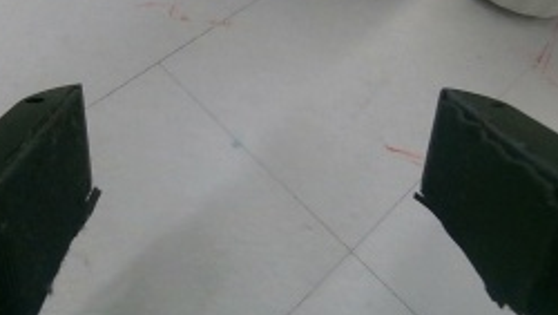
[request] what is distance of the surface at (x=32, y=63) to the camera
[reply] Depth: 0.161 meters.
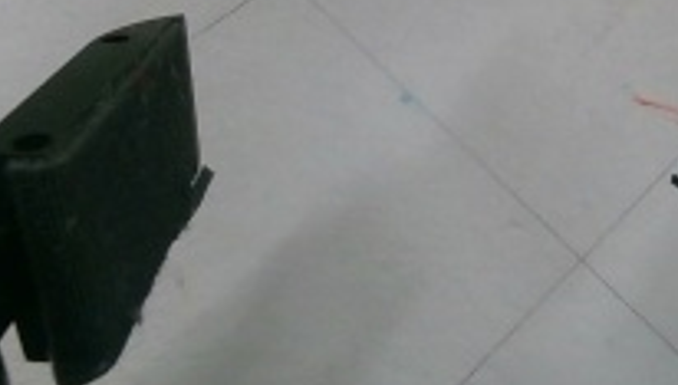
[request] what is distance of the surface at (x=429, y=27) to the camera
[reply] Depth: 0.163 meters.
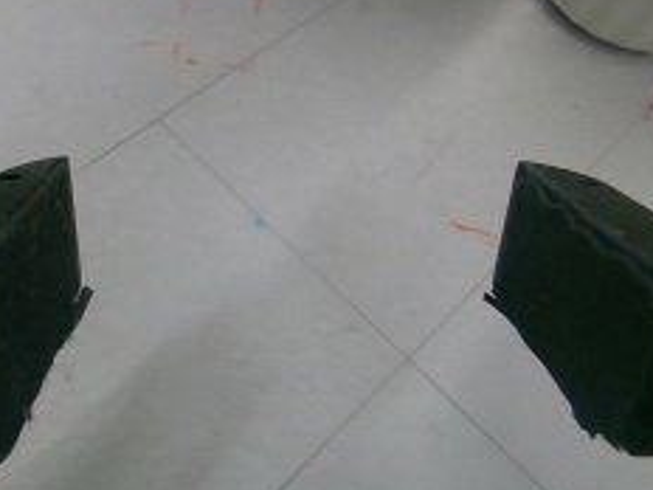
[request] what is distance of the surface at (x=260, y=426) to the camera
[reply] Depth: 0.134 meters.
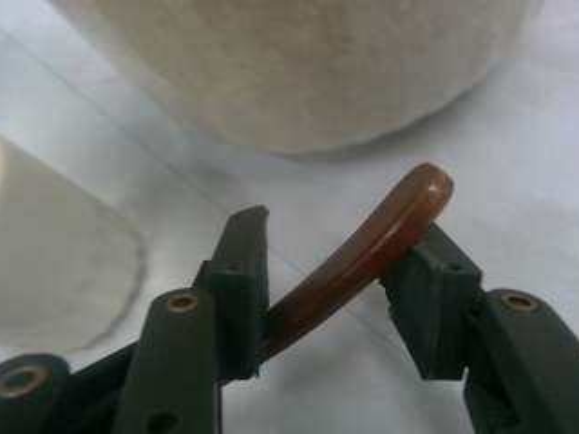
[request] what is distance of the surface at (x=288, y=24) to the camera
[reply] Depth: 0.085 meters.
